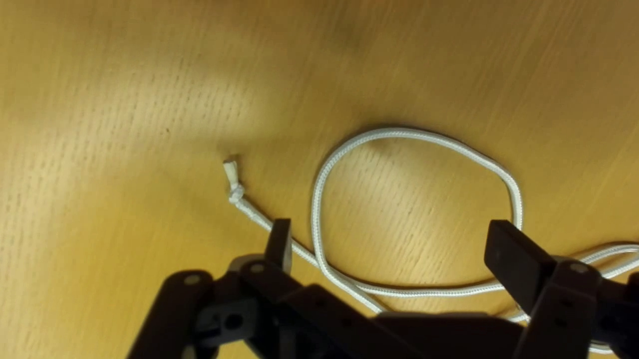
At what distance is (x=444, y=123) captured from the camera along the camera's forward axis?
0.23 m

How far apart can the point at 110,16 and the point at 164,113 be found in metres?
0.06

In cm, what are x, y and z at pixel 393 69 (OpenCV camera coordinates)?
(4.3, -6.7, 22.0)

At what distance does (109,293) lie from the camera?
25.0 cm

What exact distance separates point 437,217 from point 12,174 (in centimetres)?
27.0

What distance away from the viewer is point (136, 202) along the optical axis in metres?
0.23

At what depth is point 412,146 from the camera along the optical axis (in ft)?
0.78

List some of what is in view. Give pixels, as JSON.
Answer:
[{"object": "rope", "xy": [235, 194]}]

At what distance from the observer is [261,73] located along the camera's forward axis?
0.696 ft

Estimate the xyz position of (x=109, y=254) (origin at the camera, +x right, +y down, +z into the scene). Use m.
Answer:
(-0.139, 0.048, 0.240)

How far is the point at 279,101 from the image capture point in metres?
0.22

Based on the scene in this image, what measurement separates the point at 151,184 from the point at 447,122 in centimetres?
19.1

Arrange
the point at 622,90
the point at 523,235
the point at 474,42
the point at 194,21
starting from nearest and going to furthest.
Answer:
the point at 523,235 → the point at 194,21 → the point at 474,42 → the point at 622,90

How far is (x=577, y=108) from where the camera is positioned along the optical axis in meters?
0.24

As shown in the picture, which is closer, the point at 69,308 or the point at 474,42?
the point at 474,42

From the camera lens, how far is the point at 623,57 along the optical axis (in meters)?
0.23

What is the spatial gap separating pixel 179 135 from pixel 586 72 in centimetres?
25.9

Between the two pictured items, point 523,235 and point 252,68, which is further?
point 252,68
